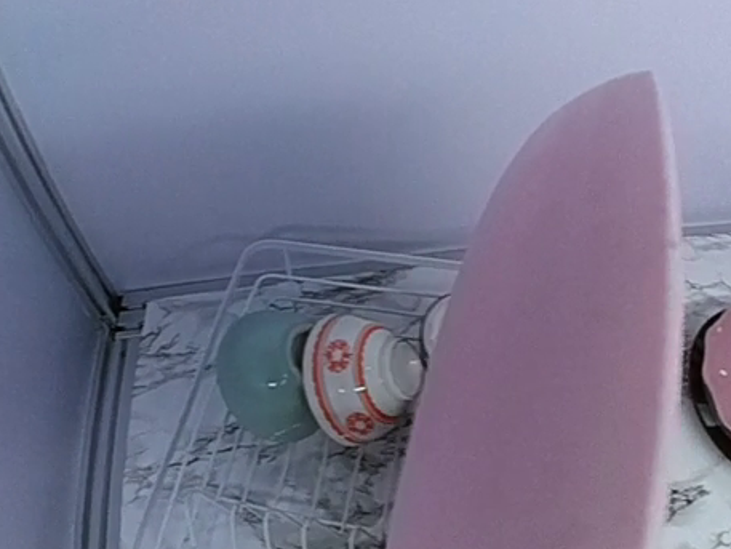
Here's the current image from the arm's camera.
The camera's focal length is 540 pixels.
1. what depth is point [723, 223] at
[A] 63.1 centimeters
[B] 280.6 centimeters
[C] 133.1 centimeters
[A]
2. How far away does point [482, 40] sit from the point where this was shot?
[A] 470.1 centimeters
[B] 97.3 centimeters
[C] 44.3 centimeters
[D] 213.9 centimeters
[C]
3. Camera-to-point [362, 445] range?
[A] 47.2 centimeters
[B] 33.2 centimeters
[C] 67.2 centimeters
[D] 95.5 centimeters
[A]
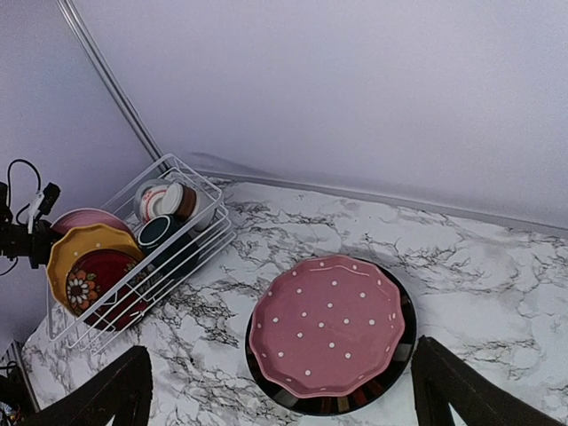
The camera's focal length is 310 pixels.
4. what depth is point [54, 131] at
[A] 143.5 centimeters
[B] 65.7 centimeters
[C] 313.6 centimeters
[B]
5. How far away does point [348, 359] sit from the point where this was shot?
[A] 32.2 centimeters
[B] 338.2 centimeters
[C] 154.4 centimeters
[D] 70.5 centimeters
[A]
6. Camera-to-point [294, 224] range?
[A] 30.9 centimeters
[B] 55.0 centimeters
[B]
